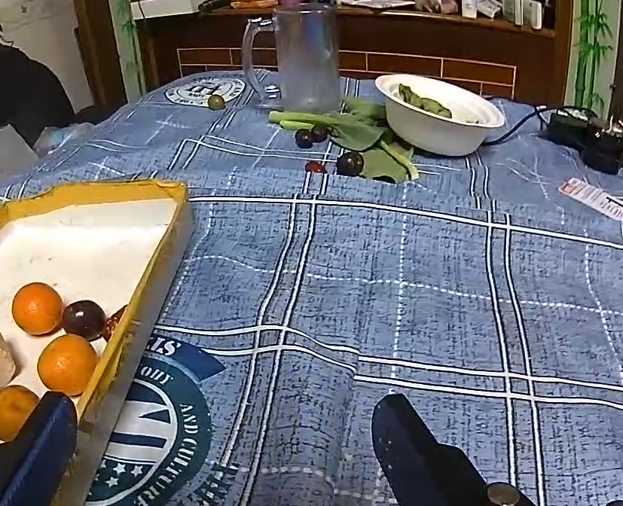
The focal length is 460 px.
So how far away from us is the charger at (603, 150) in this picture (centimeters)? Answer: 47.3 cm
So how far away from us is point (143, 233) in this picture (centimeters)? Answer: 35.7 cm
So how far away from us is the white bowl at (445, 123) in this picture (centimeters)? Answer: 43.9 cm
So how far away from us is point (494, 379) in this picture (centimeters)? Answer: 24.6 cm
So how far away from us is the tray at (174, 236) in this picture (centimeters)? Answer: 30.0 cm
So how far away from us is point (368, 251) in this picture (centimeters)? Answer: 34.4 cm
